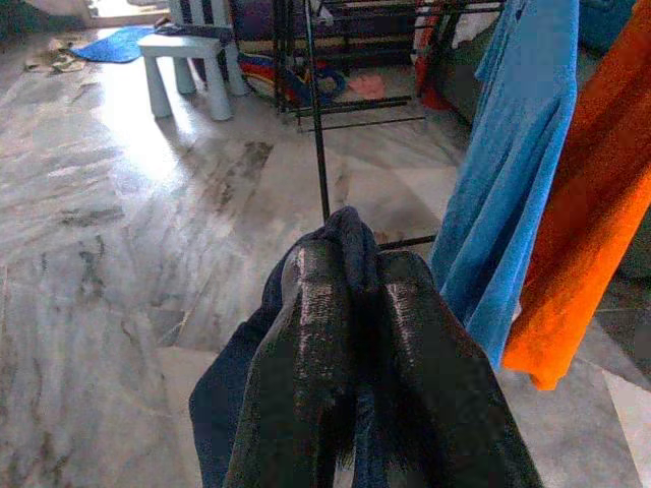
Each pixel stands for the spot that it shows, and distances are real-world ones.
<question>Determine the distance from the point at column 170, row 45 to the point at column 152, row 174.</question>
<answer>48.1 centimeters.</answer>
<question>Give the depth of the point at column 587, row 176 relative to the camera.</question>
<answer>46.5 centimeters.</answer>
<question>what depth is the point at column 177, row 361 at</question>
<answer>86.5 centimeters.</answer>
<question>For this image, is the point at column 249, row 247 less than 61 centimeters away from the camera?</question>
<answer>No.</answer>
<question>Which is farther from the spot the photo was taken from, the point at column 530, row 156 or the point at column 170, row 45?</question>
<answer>The point at column 170, row 45.</answer>
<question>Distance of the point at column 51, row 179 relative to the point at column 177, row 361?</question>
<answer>84.8 centimeters.</answer>
